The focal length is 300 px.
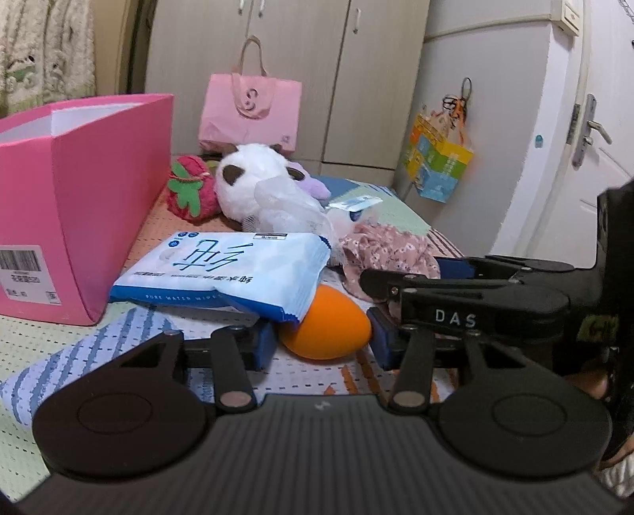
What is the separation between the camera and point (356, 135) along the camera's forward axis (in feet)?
3.75

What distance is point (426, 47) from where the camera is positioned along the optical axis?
1026 millimetres

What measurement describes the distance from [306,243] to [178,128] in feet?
3.29

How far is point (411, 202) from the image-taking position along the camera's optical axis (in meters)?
1.17

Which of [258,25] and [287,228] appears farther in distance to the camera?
[258,25]

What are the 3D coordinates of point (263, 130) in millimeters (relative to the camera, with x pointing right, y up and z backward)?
(-182, 369, -895)

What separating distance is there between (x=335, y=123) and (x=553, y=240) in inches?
35.22

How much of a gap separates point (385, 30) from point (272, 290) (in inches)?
47.57

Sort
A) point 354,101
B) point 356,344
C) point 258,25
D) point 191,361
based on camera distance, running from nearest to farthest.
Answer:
point 191,361 → point 356,344 → point 258,25 → point 354,101

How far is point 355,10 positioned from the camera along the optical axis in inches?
33.85

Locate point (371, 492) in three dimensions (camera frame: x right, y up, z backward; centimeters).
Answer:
(0.8, -3.9, -3.4)

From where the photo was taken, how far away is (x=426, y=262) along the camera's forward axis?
0.680 feet

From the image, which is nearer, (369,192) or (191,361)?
(191,361)

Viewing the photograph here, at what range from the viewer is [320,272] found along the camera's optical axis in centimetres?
16.7

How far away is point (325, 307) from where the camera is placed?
0.14 meters

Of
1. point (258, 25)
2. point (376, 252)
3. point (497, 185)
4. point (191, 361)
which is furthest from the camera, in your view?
point (258, 25)

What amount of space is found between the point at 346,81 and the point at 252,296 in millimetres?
1102

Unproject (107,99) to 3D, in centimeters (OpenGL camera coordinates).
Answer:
(-28.3, 19.4, -28.3)

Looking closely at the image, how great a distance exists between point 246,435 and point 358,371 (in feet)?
0.38

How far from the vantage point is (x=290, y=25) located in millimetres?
844

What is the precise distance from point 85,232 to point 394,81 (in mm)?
1221

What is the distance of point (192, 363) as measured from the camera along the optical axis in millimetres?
88
